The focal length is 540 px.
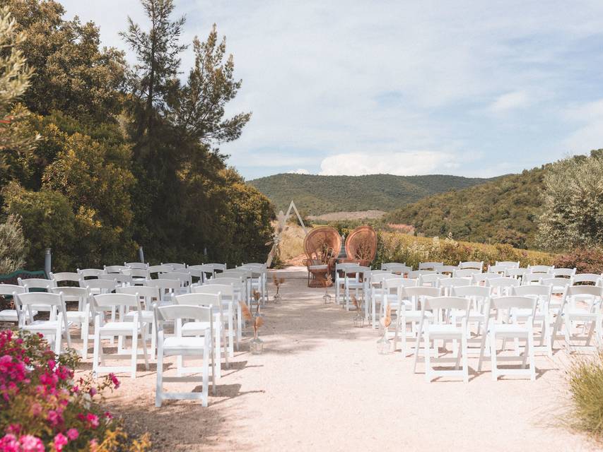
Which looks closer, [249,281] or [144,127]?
[249,281]

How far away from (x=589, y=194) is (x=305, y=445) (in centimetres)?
1616

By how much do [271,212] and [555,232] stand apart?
37.5 ft

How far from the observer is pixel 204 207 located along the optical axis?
1746 centimetres

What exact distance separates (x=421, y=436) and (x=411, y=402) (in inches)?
33.6

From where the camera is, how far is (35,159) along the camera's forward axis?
471 inches

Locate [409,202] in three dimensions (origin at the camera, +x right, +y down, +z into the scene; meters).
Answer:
(9.96, -2.17, 49.78)

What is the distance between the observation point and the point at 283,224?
2132cm

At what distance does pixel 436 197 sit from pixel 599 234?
1927cm

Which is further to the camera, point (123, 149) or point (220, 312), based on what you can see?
point (123, 149)

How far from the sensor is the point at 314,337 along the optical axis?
8.19m

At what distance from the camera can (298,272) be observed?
19.2m

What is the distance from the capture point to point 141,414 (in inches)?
188

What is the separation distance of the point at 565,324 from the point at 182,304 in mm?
5000

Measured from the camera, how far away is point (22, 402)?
289cm

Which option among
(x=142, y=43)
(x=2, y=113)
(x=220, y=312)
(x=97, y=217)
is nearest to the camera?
(x=2, y=113)

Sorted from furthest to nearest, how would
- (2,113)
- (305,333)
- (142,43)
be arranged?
(142,43) > (305,333) > (2,113)

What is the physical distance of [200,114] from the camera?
1756 cm

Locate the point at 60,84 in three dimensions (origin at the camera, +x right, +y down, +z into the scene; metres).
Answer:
(-6.74, -3.96, 15.40)

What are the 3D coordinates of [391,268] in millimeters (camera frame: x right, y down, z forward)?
(1700, 797, 10247)

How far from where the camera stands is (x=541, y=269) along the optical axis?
1081 cm

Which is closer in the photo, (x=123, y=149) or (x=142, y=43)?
(x=123, y=149)

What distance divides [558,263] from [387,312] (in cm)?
886
